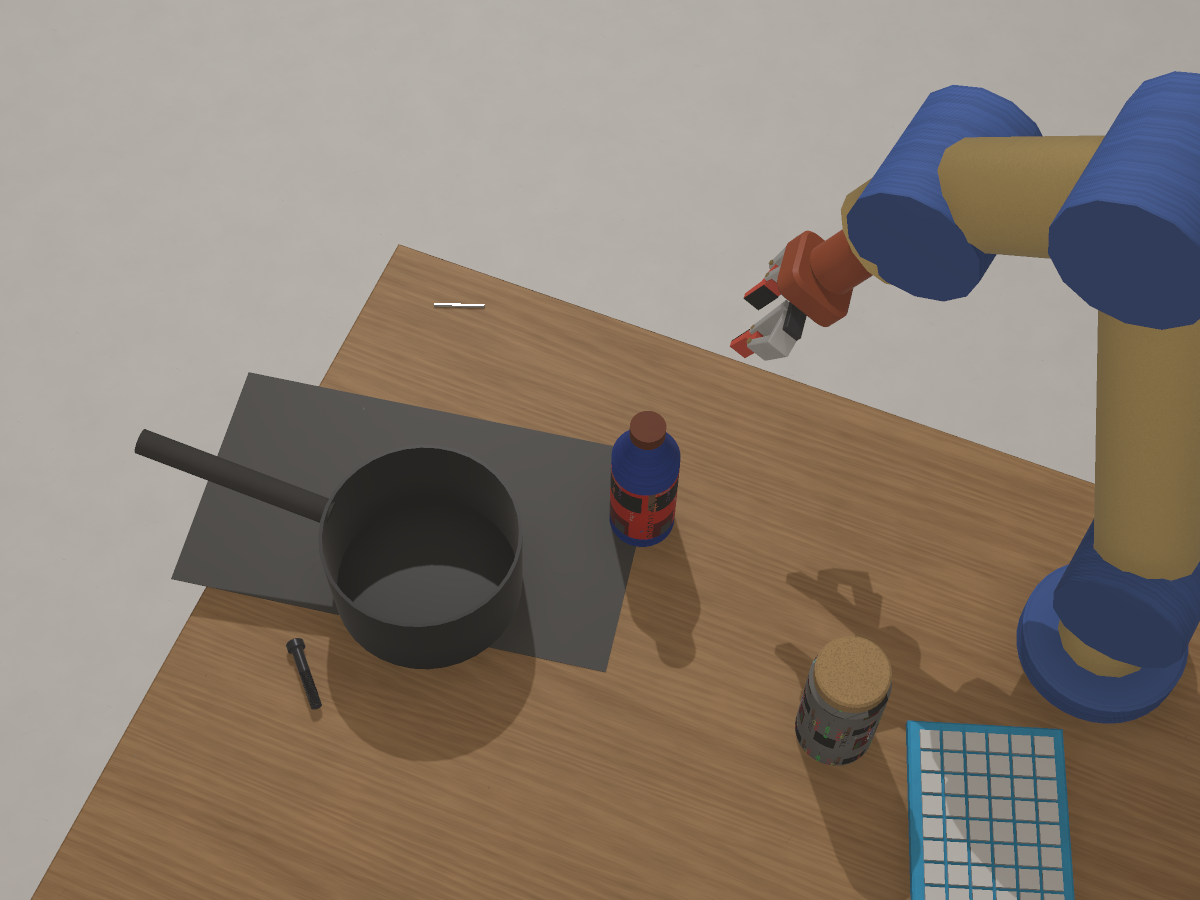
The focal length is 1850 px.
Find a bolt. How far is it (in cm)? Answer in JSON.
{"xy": [304, 671], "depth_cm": 157.2}
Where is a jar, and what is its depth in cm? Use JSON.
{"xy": [843, 700], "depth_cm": 143.7}
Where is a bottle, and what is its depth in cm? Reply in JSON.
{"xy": [644, 481], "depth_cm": 154.4}
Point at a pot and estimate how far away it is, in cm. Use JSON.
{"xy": [399, 545], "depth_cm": 164.0}
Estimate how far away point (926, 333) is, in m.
2.58
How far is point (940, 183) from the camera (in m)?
1.29
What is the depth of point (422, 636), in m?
1.52
